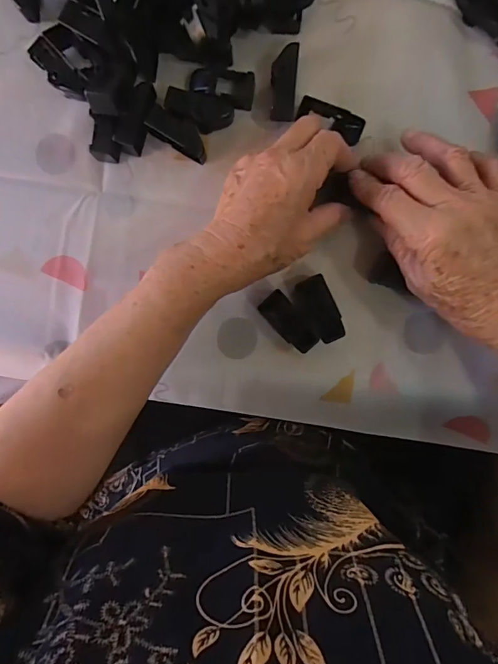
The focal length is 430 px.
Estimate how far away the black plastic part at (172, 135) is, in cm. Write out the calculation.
Edge pixels: (146, 117), (206, 157)
True size ~ 5.4 cm
Size in the image = sqrt((206 - 146)**2 + (157 - 117)**2) = 72 px
Depth = focal length * true size / size in the image = 430 * 5.4 / 72 = 32.2 cm
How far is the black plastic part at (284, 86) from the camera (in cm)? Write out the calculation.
Edge pixels: (287, 44), (281, 121)
True size ~ 5.8 cm
Size in the image = sqrt((287 - 281)**2 + (121 - 44)**2) = 77 px
Depth = focal length * true size / size in the image = 430 * 5.8 / 77 = 32.4 cm
